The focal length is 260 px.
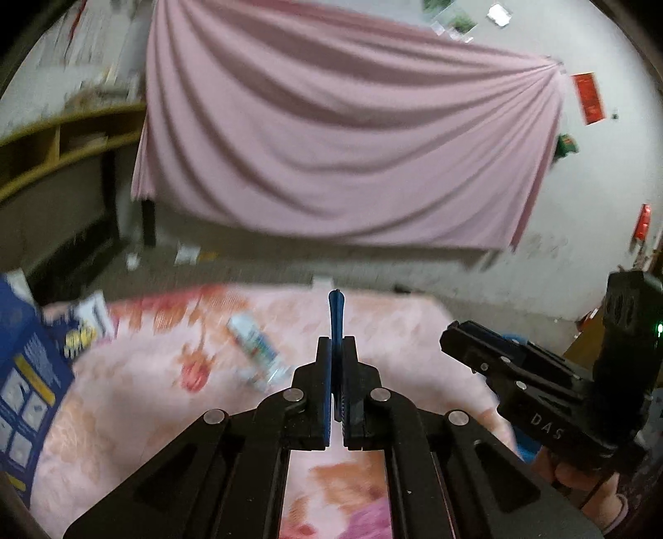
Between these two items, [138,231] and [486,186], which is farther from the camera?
[138,231]

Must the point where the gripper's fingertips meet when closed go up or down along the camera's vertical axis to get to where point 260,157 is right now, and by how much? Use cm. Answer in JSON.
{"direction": "up", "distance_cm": 46.9}

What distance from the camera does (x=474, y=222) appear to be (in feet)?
3.209

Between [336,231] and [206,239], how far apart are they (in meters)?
0.606

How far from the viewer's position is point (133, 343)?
0.170m

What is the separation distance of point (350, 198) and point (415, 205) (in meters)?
0.256

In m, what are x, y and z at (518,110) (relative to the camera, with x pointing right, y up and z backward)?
(0.801, 0.731, -0.687)

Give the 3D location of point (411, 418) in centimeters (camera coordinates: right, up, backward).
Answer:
(2.2, -3.9, -6.2)

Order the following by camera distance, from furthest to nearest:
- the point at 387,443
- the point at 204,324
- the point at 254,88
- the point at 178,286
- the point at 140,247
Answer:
the point at 140,247, the point at 178,286, the point at 254,88, the point at 204,324, the point at 387,443

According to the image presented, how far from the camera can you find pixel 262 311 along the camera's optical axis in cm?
24.7

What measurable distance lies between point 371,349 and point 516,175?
3.653ft

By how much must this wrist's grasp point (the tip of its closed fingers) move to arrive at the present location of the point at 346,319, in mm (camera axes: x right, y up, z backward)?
(14, -7, -135)

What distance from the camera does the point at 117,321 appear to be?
184mm

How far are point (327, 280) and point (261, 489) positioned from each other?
113.8 centimetres

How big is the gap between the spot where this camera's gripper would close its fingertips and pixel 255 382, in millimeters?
96

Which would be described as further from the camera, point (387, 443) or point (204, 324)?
point (204, 324)

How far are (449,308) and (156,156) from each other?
151.5 centimetres

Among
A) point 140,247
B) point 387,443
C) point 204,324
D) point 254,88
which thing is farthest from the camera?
point 140,247

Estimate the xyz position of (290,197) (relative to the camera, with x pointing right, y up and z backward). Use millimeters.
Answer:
(-154, 301, -890)

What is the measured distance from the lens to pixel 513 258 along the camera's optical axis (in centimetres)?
117.3

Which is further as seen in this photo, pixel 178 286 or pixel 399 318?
pixel 178 286

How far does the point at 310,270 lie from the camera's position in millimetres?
1197

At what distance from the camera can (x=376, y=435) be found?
6.2 centimetres

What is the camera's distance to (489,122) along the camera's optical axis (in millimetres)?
750

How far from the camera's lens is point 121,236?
100.4cm

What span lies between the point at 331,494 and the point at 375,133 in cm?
97.6

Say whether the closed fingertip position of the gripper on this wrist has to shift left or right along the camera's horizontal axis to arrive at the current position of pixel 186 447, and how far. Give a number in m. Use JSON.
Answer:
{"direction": "left", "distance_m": 0.040}
